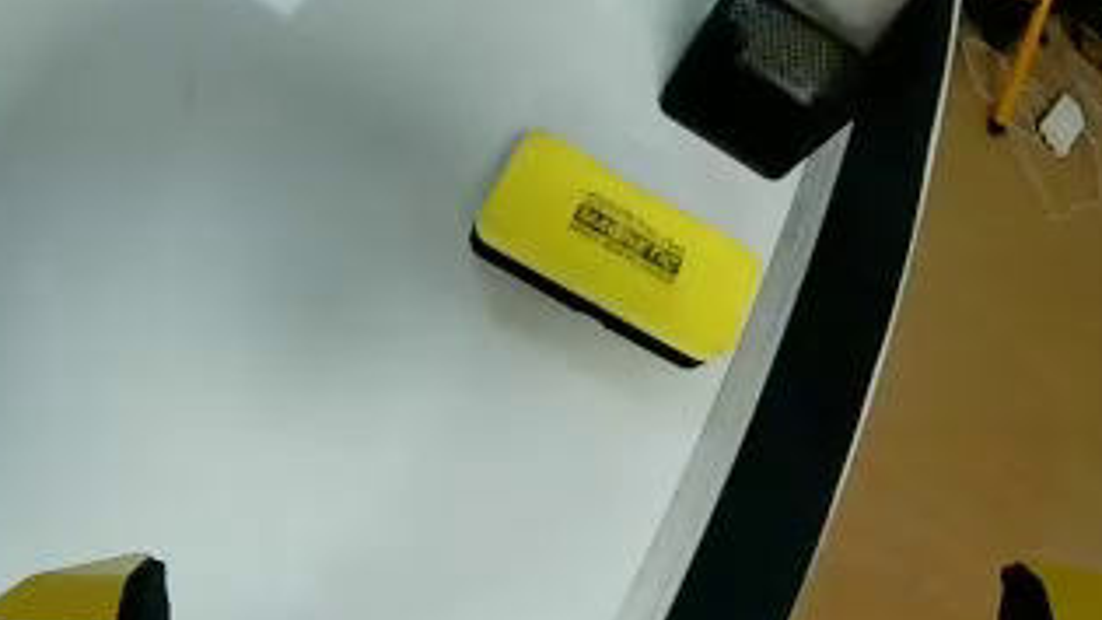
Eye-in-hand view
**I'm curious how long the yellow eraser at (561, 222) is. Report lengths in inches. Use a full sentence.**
The estimated length of the yellow eraser at (561, 222) is 4.3 inches.

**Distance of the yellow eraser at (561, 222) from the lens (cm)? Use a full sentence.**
From the lens, the yellow eraser at (561, 222) is about 27.8 centimetres away.

